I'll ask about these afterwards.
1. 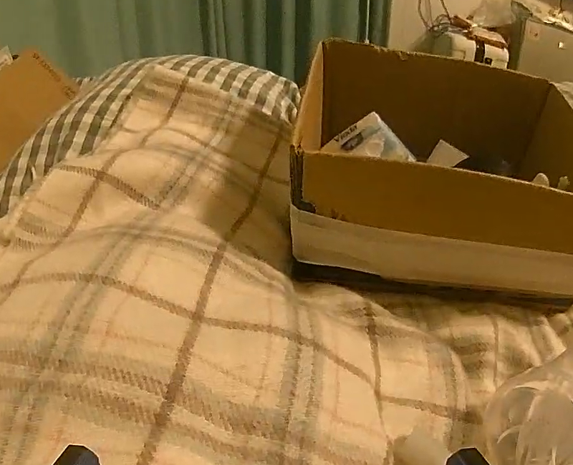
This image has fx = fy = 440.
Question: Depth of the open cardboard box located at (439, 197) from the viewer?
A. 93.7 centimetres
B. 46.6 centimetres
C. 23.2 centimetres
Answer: C

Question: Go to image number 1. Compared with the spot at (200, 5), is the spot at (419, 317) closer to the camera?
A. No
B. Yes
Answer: B

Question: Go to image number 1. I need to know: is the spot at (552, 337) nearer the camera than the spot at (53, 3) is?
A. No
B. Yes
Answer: B

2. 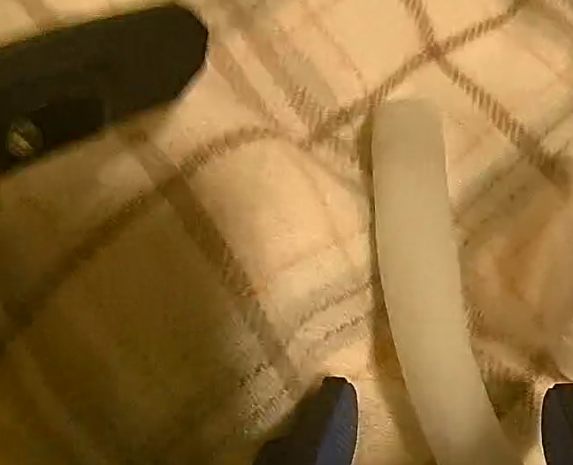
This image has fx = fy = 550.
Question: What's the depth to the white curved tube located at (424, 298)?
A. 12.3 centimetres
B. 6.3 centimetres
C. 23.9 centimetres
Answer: A

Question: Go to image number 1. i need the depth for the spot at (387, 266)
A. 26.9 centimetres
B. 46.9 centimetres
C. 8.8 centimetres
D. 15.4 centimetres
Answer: A

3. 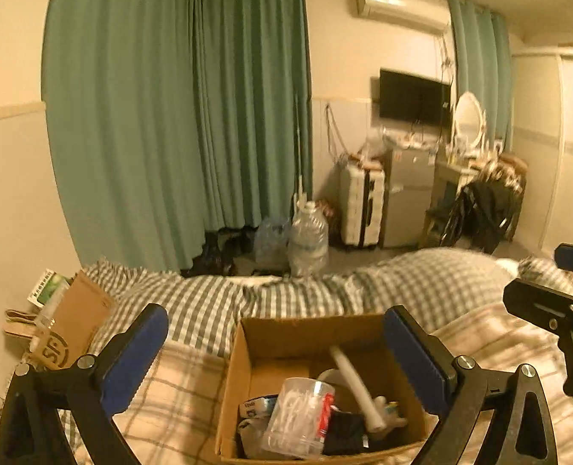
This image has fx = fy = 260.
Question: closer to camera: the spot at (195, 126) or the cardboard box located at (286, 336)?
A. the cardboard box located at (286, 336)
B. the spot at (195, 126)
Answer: A

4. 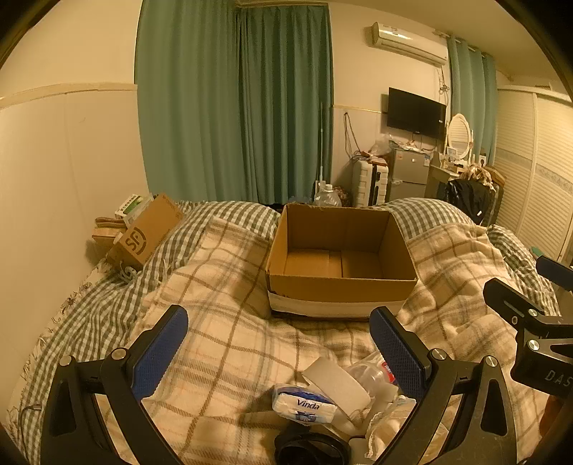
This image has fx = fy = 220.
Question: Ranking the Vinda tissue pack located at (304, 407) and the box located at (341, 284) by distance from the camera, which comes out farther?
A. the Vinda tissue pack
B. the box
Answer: B

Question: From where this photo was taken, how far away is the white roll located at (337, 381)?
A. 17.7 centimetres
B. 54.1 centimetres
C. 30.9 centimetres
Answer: A

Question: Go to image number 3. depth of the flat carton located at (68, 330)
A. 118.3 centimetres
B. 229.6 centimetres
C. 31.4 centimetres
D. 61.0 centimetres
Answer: C

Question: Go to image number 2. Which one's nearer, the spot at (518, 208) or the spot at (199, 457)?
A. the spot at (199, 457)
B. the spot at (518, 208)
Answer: A

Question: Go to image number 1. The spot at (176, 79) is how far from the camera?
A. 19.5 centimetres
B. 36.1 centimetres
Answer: B

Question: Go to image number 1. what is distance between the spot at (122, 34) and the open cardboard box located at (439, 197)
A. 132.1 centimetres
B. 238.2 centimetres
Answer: A

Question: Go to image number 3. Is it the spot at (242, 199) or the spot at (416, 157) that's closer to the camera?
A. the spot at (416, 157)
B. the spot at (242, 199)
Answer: A

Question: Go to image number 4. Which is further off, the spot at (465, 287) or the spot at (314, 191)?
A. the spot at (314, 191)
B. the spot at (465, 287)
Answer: A

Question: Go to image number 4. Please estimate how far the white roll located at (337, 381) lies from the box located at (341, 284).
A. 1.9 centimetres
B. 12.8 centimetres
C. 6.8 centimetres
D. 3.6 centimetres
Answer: B

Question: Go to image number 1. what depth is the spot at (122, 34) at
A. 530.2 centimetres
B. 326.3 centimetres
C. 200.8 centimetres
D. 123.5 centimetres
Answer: D

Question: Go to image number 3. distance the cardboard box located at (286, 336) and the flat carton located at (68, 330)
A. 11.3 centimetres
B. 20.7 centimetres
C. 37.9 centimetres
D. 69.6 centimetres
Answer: C

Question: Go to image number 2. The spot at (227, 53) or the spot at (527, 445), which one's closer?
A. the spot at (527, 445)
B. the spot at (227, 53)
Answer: A

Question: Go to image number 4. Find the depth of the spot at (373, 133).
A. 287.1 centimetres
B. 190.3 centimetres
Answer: B

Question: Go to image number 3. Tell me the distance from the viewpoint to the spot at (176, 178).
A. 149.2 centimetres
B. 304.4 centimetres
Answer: A

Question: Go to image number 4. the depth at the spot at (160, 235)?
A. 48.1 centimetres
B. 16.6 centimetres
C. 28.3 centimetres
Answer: A

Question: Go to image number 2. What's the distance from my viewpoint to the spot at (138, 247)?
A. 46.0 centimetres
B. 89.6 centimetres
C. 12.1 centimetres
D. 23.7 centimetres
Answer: C

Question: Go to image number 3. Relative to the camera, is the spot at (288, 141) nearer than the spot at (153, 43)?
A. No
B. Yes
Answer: A

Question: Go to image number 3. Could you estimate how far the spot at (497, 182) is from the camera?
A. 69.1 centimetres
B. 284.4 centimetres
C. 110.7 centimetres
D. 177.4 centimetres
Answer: C

